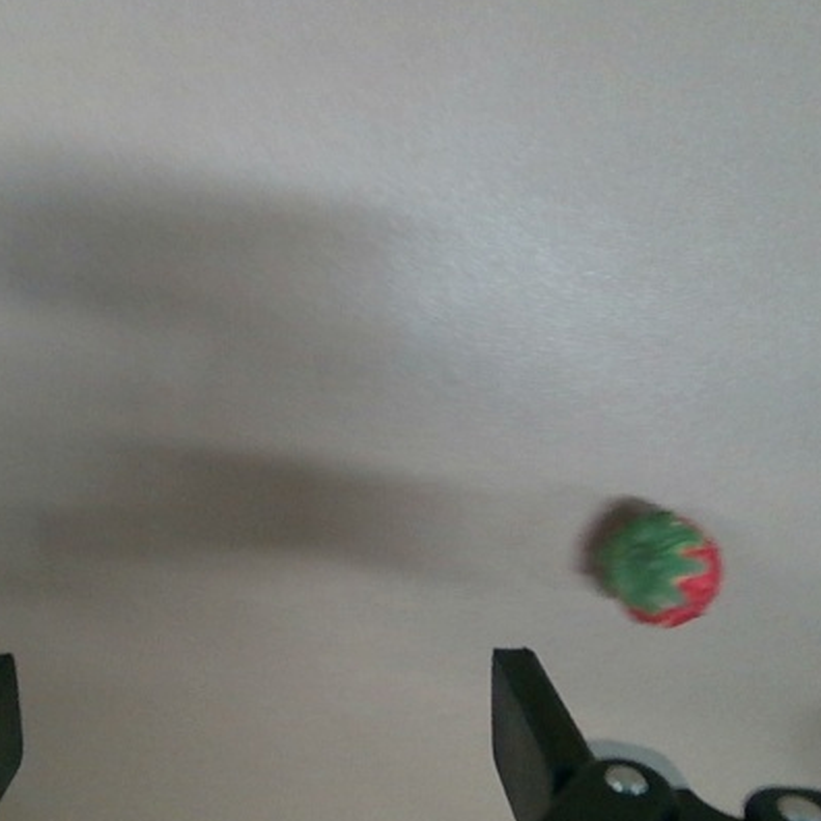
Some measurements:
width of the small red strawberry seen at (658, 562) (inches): 1.2
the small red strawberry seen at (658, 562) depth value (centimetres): 22.4
